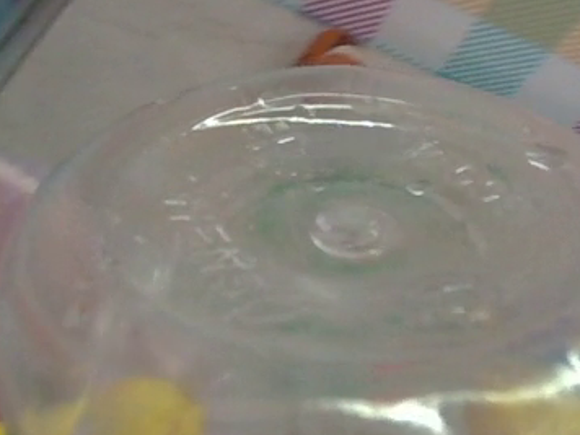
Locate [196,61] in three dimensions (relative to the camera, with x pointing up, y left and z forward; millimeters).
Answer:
(154, 91, 623)

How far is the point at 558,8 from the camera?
0.604 metres

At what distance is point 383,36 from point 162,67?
253mm

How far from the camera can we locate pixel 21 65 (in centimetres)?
57.2

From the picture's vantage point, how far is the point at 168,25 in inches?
24.89

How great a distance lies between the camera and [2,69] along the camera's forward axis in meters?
0.579

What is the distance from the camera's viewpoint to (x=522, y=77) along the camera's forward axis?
69.1cm

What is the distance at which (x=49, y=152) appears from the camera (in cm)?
54.5

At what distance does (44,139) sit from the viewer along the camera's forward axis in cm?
54.9

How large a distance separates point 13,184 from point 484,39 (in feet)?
1.859

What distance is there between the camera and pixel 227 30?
650 millimetres

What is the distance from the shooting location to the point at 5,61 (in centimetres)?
58.7

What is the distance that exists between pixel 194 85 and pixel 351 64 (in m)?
0.151

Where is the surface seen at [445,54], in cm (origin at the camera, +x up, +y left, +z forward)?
(18.3, -17.5, 69.6)

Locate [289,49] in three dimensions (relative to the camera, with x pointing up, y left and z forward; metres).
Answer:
(0.176, 0.001, 0.660)
